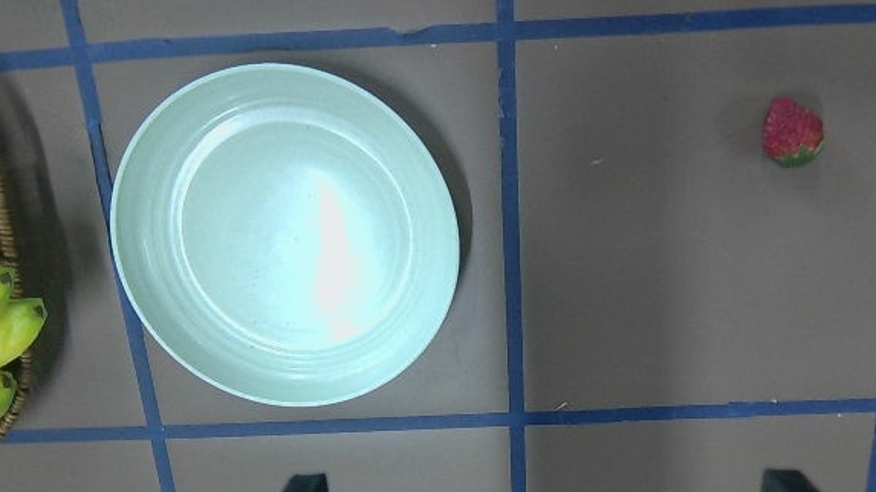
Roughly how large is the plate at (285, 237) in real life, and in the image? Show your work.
Physical span ≈ 19.7 cm
Opposite edges: (112, 235), (457, 235)
Span in the image = 457 - 112 = 345 px
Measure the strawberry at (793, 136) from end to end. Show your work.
Physical span ≈ 3.2 cm
Opposite edges: (765, 122), (820, 150)
Span in the image = √((820 - 765)² + (150 - 122)²) = 62 px
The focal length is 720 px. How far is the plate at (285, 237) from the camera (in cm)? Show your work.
Distance = focal length × physical span / span in the image = 720 × 19.7 / 345 = 41.1 cm
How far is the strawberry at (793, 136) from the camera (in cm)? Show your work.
Distance = focal length × physical span / span in the image = 720 × 3.2 / 62 = 37.2 cm
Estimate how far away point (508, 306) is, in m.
0.444
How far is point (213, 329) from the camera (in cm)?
43.9
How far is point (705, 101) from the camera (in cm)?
40.4
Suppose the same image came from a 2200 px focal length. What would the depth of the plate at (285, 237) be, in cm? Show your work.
Distance = focal length × physical span / span in the image = 2200 × 19.7 / 345 = 125.6 cm
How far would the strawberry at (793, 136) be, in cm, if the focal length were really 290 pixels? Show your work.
Distance = focal length × physical span / span in the image = 290 × 3.2 / 62 = 15.0 cm
